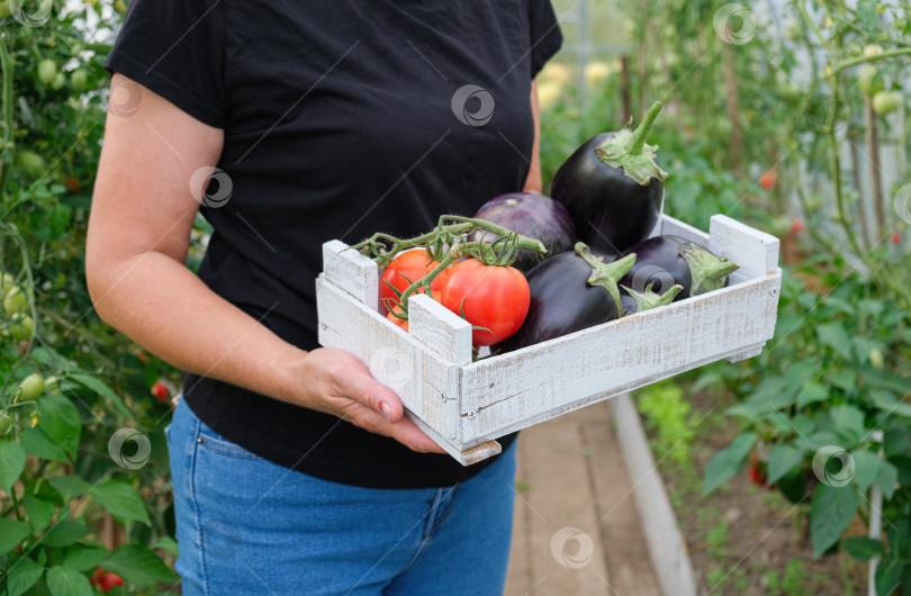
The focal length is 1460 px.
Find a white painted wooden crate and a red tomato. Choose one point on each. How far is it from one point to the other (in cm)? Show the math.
White painted wooden crate: pixel (549, 363), depth ≈ 119.4 cm
Red tomato: pixel (487, 298), depth ≈ 118.4 cm
Difference in the image plane ≈ 7.4 cm
Depth difference = 119.4 − 118.4 = 1.0 cm
Straight-line distance = √(difference in the image plane² + depth difference²) = √(7.4² + 1.0²) = 7.5 cm
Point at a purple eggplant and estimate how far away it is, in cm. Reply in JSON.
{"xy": [613, 187], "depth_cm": 131.5}
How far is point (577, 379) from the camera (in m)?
1.221
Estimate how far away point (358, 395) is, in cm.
122.4
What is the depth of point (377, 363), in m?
1.256
